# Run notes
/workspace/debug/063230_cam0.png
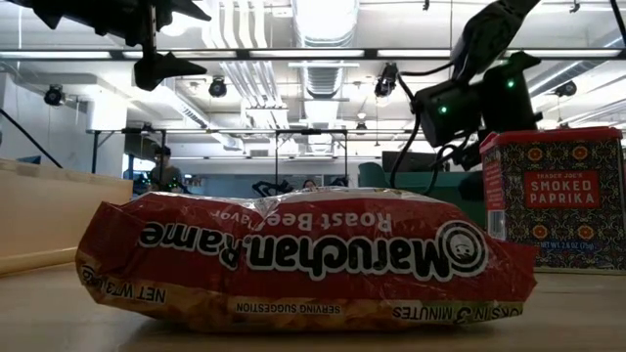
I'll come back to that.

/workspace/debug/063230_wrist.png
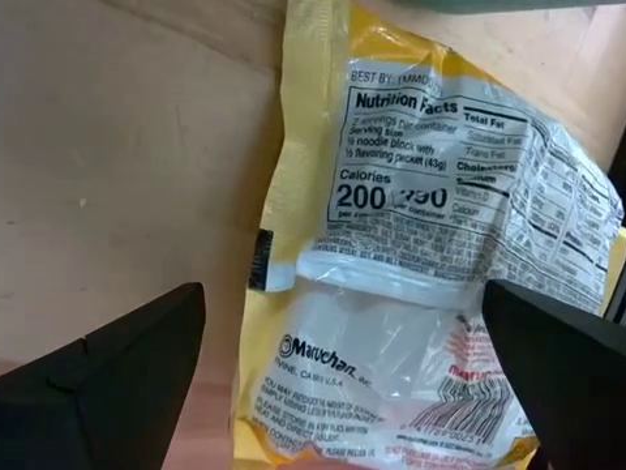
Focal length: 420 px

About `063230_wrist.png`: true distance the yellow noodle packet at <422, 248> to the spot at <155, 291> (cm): 6.8
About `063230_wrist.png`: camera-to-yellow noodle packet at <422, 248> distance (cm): 10.3
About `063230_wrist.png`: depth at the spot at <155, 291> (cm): 11.0
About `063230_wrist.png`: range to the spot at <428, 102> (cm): 10.6
